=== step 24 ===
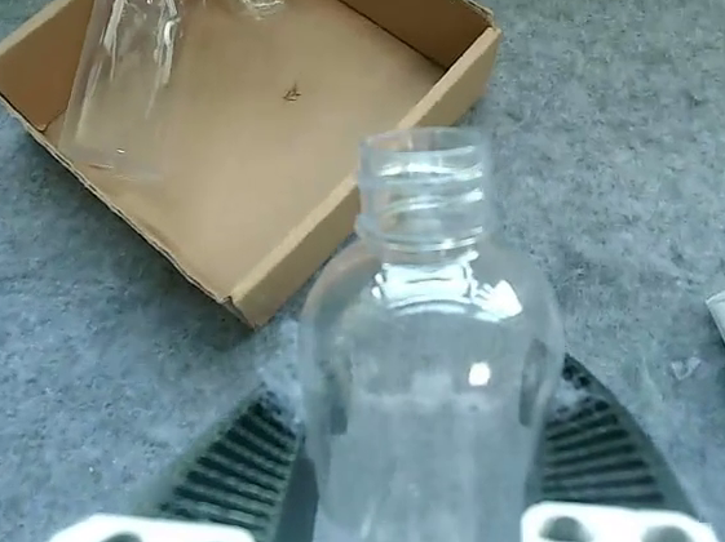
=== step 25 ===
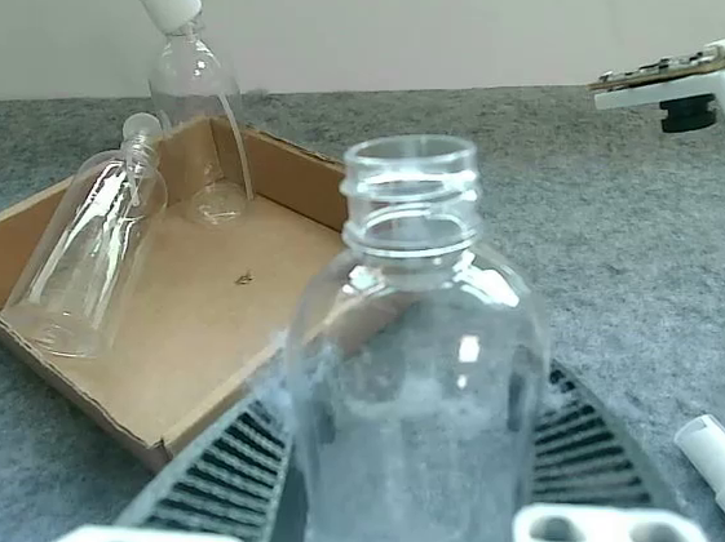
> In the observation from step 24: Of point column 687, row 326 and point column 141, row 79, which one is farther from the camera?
Point column 141, row 79 is farther.
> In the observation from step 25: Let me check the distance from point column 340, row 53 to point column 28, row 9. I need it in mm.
The distance is about 209 mm.
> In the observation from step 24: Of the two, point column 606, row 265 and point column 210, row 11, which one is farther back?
The farther one is point column 210, row 11.
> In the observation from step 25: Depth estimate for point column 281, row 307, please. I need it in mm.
Around 274 mm.
